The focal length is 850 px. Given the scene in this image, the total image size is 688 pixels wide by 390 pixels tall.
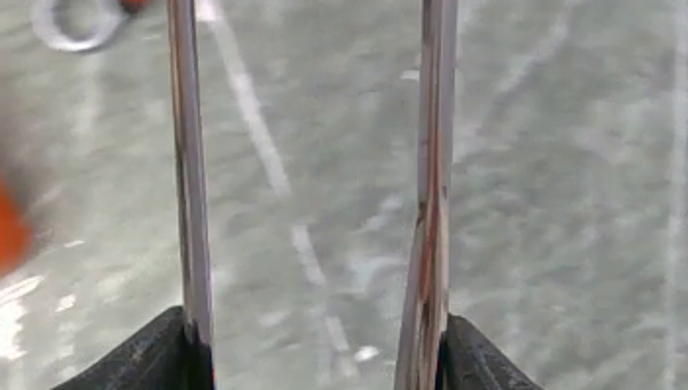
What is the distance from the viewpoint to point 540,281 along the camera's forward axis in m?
0.374

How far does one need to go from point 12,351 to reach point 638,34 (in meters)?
0.303

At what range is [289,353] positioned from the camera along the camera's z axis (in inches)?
14.21

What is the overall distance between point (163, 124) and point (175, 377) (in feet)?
0.801

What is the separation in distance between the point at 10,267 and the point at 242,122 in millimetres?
112

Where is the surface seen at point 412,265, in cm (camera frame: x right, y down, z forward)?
(3.0, 3.1, 36.4)

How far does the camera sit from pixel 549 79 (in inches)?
14.77

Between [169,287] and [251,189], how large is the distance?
0.054m

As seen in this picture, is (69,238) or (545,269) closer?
(69,238)

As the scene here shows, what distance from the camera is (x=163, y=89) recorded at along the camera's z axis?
35.6cm

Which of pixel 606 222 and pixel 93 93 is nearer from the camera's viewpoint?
pixel 93 93

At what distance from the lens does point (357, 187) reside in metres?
0.365

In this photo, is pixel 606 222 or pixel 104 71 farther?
pixel 606 222

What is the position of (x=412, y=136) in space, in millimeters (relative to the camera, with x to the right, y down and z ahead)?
(30, -25, 368)

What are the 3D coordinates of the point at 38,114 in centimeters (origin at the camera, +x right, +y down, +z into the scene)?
(-12.6, -3.3, 35.1)

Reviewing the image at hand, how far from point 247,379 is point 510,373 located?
262 mm

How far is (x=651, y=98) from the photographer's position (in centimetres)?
38.1

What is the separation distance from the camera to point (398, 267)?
14.43 inches

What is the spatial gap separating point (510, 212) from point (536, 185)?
0.017 meters

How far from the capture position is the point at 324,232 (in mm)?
363

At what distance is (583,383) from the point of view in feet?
1.232
